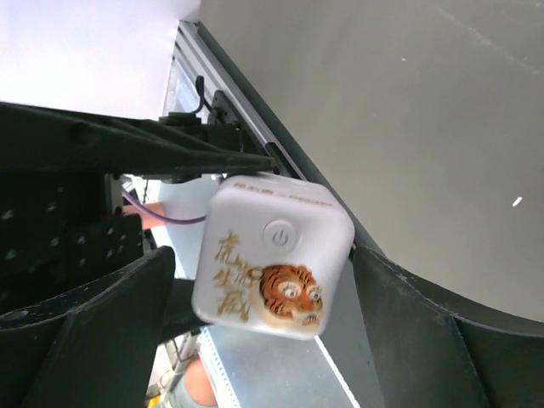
Question: How far does the camera sit from pixel column 480, row 118? Reply in plain English.
Answer: Close to 23.4 centimeters.

Question: Roughly how far is pixel column 259, row 192 from pixel column 480, row 118 in the actual scene? Reply in plain English.
Answer: Roughly 19.7 centimeters.

Question: How far does pixel column 349, row 323 lie from the point of view of this shot? Reply in plain English.
Answer: It's 36.9 centimeters away.

Question: How far away does pixel column 476, row 110 sit from the point where this was shot? Reply in plain English.
Answer: That's 23.6 centimeters.

Question: What distance separates pixel column 259, row 192 from the camera? Reply in plain English.
Answer: It's about 12.4 centimeters away.

Question: Assess if pixel column 61, row 33 is at a larger distance from the camera than pixel column 524, row 178. Yes or no?
Answer: Yes.

